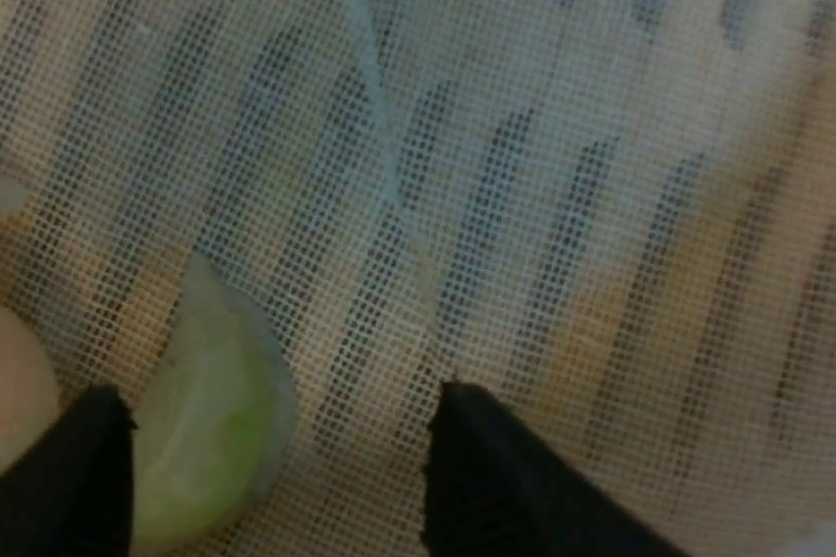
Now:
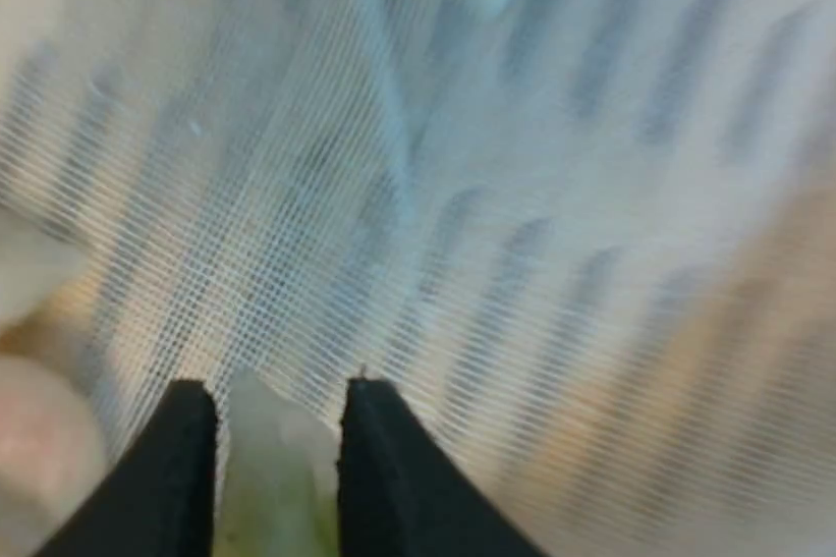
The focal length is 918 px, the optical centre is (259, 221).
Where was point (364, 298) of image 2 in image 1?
[337, 211]
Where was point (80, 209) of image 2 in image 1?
[18, 122]
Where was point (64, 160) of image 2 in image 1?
out of view
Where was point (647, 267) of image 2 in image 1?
[651, 160]
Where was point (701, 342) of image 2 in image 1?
[717, 242]
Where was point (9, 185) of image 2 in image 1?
out of view
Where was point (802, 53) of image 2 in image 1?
out of view
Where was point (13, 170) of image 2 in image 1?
out of view
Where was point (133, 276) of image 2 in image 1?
[79, 198]
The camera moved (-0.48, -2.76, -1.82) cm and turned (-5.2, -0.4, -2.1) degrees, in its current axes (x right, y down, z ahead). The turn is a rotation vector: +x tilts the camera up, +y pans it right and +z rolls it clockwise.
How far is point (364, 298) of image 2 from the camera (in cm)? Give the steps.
In image 1: (337, 211)
Lens distortion: small
Without the rotation = (337, 211) rotated by (5.2, 0.4, 2.1) degrees = (346, 130)
Shift in y = 130 - 298 = -168 px
Pixels from centre = 130 - 221 = -91 px
Depth = (focal length × move down - pixels from centre × move ahead) / shift = (918 × (-2.76) - (-91) × (-1.82)) / (-168) = (-2533.68 - 165.62) / (-168) = -2699.3 / (-168) = 16.1 cm
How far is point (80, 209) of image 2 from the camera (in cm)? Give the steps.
In image 1: (18, 122)
Lens distortion: small
Without the rotation = (18, 122) rotated by (5.2, 0.4, 2.1) degrees = (27, 28)
Shift in y = 28 - 209 = -181 px
Pixels from centre = 28 - 221 = -193 px
Depth = (focal length × move down - pixels from centre × move ahead) / shift = (918 × (-2.76) - (-193) × (-1.82)) / (-181) = (-2533.68 - 351.26) / (-181) = -2884.94 / (-181) = 15.9 cm
